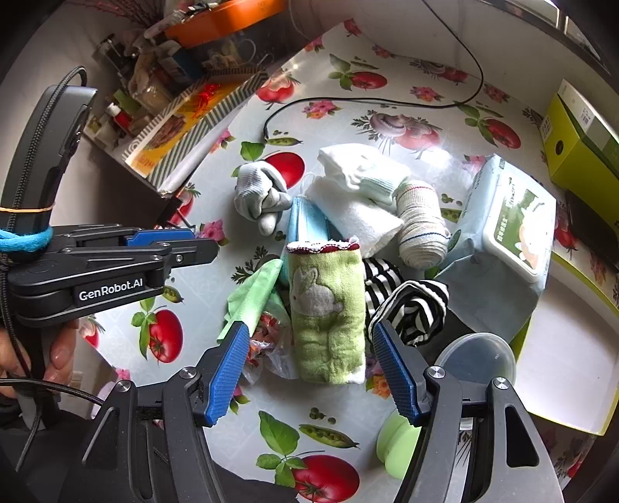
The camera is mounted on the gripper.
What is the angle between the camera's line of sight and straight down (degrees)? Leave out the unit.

25

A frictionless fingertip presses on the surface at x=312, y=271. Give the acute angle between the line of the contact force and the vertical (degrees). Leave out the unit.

28

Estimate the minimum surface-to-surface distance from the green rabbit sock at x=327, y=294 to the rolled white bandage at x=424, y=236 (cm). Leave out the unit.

3.7

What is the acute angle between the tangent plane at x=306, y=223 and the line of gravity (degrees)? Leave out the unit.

58

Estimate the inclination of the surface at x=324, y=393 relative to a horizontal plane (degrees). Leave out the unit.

0

